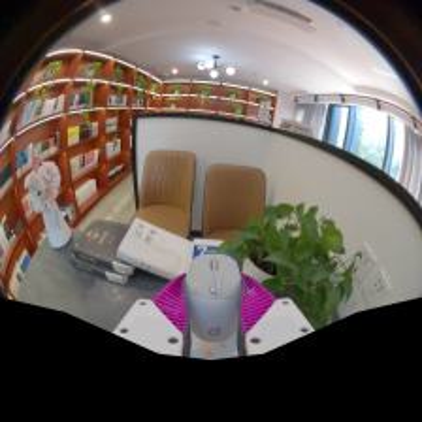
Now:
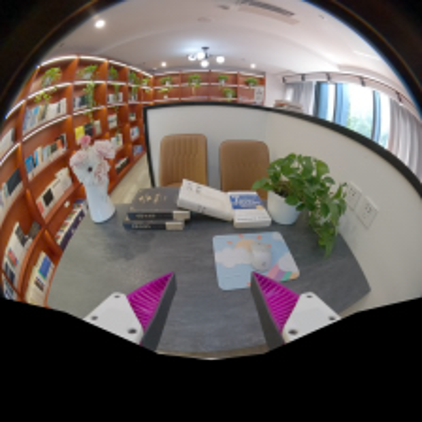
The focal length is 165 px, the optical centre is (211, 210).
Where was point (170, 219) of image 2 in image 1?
[110, 269]
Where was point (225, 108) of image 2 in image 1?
[222, 124]
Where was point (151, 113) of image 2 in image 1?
[141, 123]
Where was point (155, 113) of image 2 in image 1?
[145, 124]
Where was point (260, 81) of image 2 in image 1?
[272, 100]
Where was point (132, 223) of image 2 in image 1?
[77, 261]
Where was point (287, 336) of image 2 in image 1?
on the gripper
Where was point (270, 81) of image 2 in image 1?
[281, 101]
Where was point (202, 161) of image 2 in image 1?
[188, 183]
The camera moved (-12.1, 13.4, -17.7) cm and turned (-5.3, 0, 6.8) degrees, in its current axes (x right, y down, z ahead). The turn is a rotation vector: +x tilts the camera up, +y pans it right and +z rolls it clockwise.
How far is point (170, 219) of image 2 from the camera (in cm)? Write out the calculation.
Match in image 1: (110, 269)
Lens distortion: too large to triangulate
Depth ≈ 57.8 cm
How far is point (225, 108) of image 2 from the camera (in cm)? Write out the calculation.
Match in image 1: (222, 124)
Lens distortion: too large to triangulate
Depth ≈ 125.2 cm
